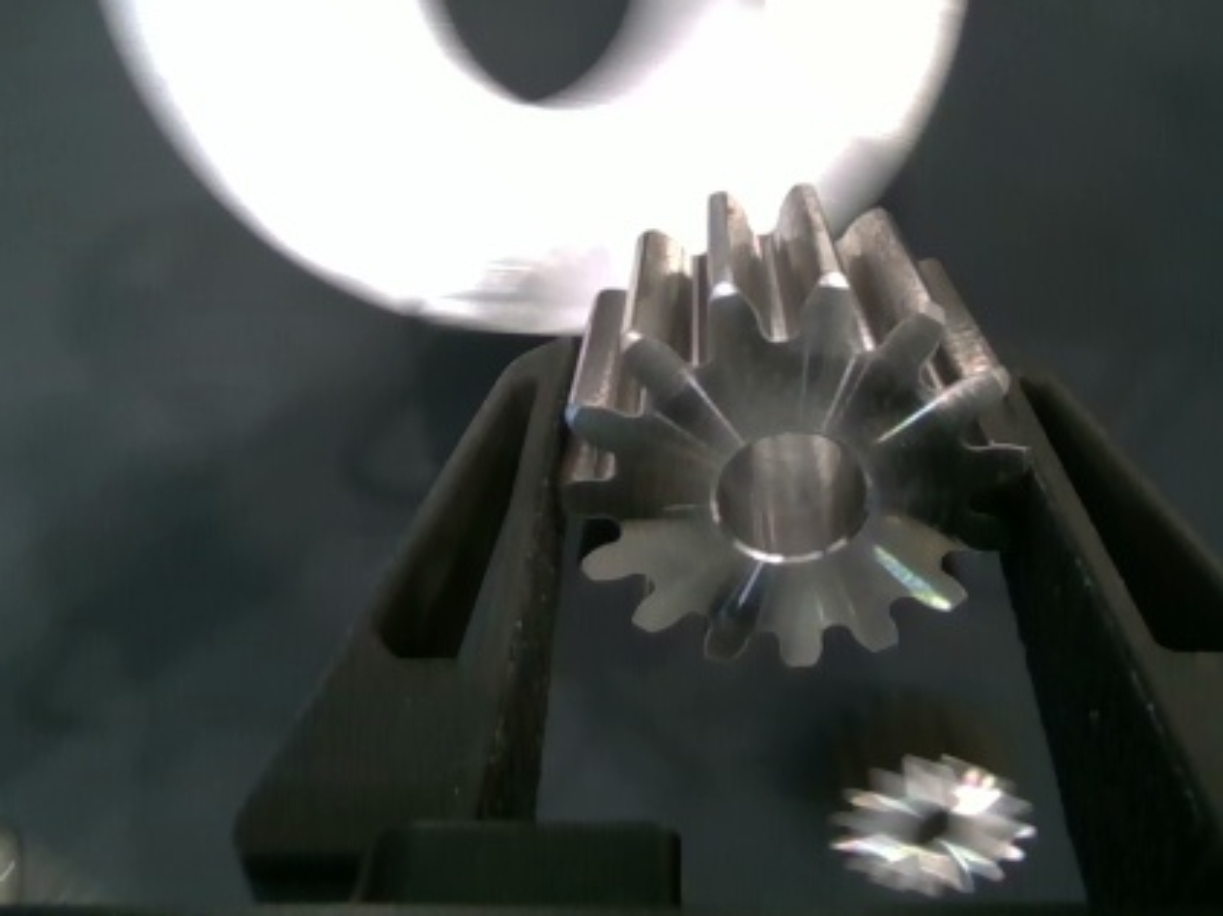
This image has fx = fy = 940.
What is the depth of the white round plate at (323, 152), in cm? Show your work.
Physical size ≈ 14.5 cm
Edges: (152, 113), (925, 113)
Size in pixels = 925 - 152 = 773 px
Distance from the camera = focal length · physical size / size in pixels = 940 · 14.5 / 773 = 17.6 cm
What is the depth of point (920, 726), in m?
0.237
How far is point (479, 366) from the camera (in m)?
0.196
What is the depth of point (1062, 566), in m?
0.088
